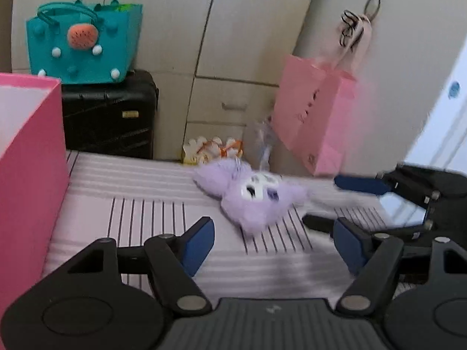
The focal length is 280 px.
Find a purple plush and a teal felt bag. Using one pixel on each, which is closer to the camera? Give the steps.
Purple plush: at (256, 200), depth: about 25.1 cm
Teal felt bag: at (76, 43), depth: about 51.3 cm
Compare the depths: 25.1 < 51.3
Answer: purple plush
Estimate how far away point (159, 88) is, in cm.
90.6
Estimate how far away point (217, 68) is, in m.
0.945
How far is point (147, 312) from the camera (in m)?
0.053
